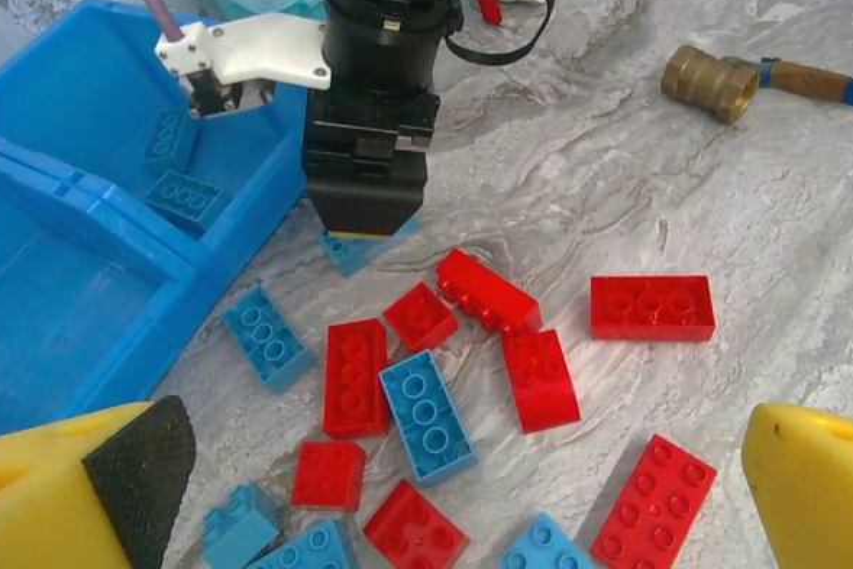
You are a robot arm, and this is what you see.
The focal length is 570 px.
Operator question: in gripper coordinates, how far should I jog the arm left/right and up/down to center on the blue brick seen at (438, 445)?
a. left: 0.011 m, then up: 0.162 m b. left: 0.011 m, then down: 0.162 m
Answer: b
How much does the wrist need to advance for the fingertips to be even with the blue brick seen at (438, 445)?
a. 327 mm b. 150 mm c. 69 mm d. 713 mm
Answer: b
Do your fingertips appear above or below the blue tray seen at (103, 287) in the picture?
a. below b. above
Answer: a
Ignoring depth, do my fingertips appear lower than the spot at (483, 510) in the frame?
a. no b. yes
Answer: a
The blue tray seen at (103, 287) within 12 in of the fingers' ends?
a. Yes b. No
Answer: b
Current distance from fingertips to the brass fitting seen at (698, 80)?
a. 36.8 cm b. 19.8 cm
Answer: a
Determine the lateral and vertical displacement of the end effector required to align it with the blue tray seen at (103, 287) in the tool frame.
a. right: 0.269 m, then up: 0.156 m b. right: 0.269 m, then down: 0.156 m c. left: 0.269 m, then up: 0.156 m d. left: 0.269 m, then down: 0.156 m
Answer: d
